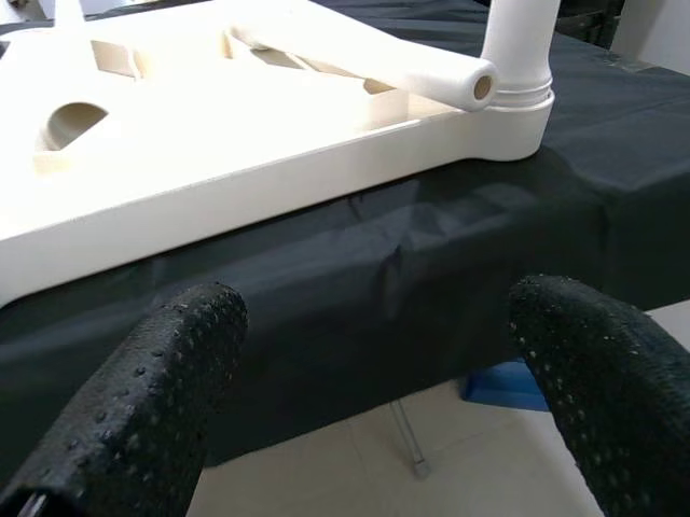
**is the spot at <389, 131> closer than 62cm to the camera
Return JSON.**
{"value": true}

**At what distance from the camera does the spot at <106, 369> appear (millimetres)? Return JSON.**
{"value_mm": 63}

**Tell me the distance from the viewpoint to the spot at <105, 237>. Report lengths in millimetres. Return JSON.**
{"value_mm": 231}

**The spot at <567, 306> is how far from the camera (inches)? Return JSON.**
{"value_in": 3.2}

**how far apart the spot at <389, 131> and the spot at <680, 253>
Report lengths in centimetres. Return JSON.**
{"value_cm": 19.3}

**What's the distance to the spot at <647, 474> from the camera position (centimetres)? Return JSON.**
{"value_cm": 6.0}

